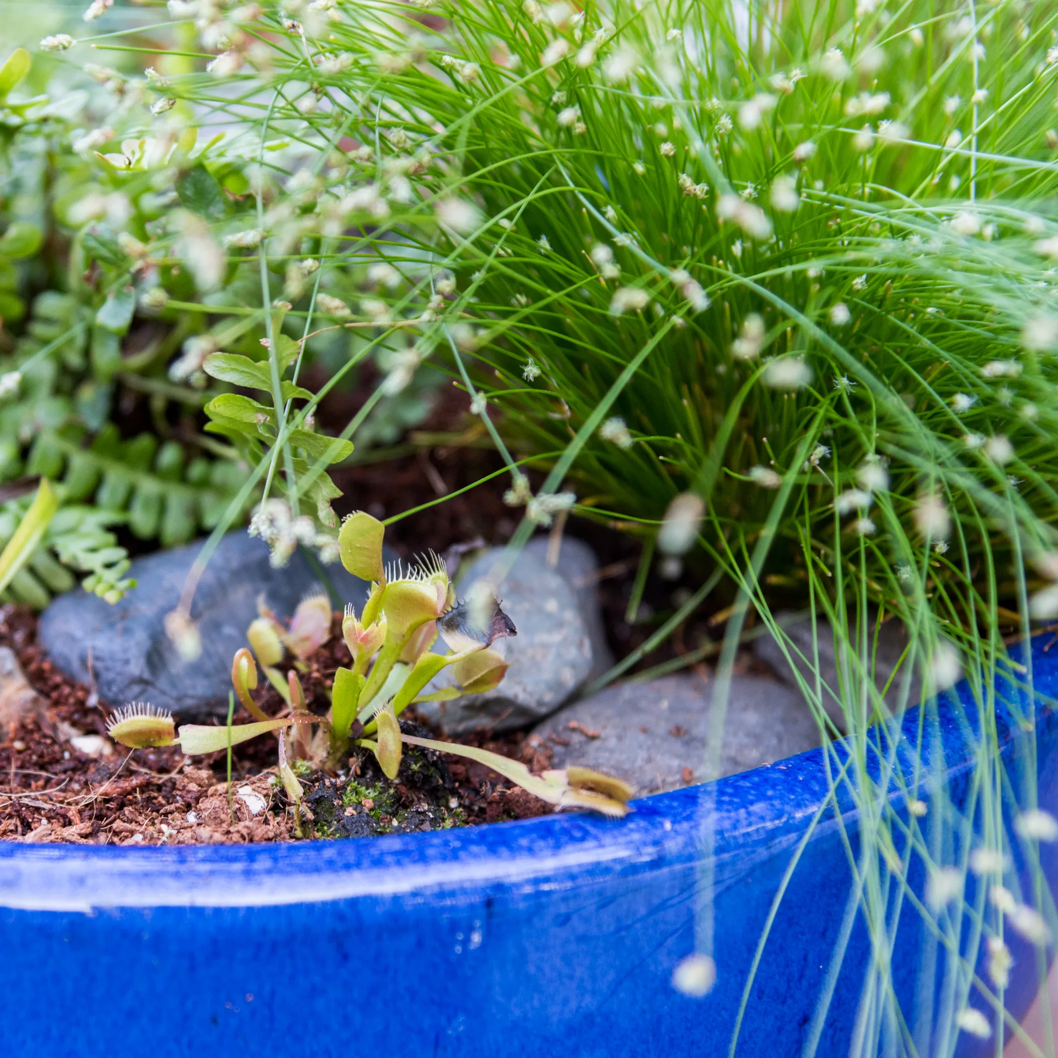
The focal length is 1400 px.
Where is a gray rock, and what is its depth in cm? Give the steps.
Pixel: (214, 612)
Opposite edges: (55, 664), (341, 568)
Span in pixels = √((341 - 55)² + (664 - 568)²) = 302 px
Real span ≈ 7.0 cm
Distance = focal length × real span / span in pixels = 1400 × 7.0 / 302 = 32.5 cm
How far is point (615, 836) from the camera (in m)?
0.23
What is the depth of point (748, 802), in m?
0.24
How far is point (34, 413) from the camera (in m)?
0.35
